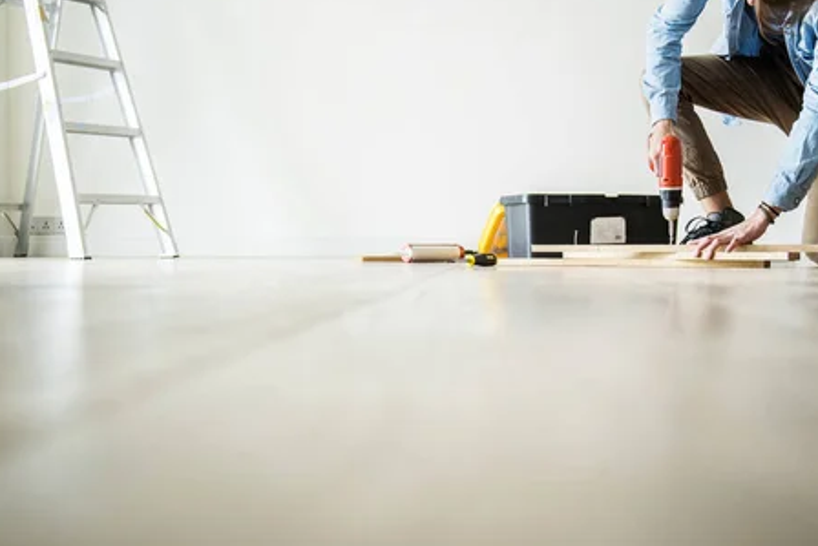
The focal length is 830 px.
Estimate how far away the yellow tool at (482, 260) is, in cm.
254.4
